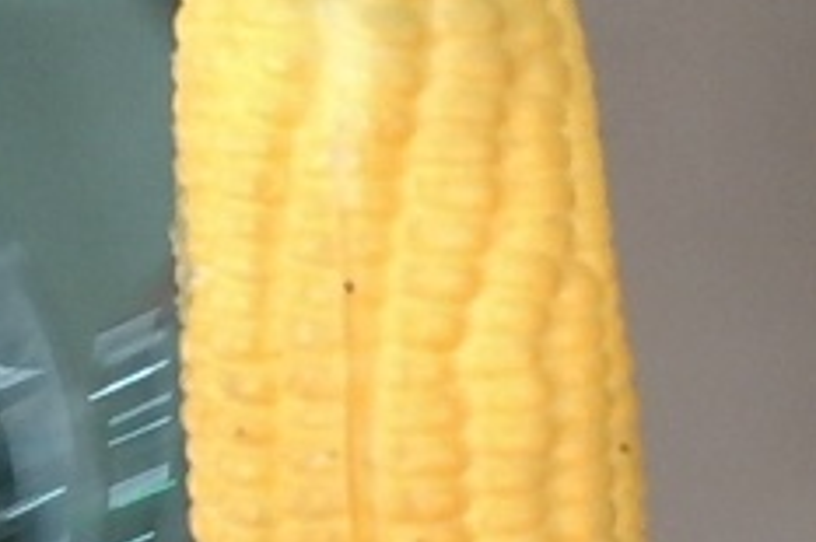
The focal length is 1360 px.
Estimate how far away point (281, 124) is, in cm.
11.9
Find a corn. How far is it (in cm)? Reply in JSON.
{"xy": [415, 487], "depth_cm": 12.2}
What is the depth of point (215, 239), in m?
0.12
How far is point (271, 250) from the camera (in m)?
0.12
